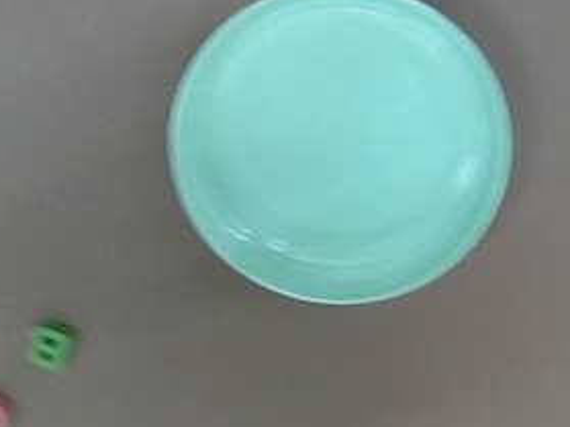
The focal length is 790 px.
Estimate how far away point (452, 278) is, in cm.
52.0
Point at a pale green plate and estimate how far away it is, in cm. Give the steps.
Pixel: (340, 121)
Edges: (170, 144), (509, 144)
Size in pixels = 509 - 170 = 339 px
Actual size ≈ 19.9 cm
Depth = focal length · actual size / size in pixels = 790 · 19.9 / 339 = 46.4 cm
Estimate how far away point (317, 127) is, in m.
0.484
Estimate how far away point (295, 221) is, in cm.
50.3
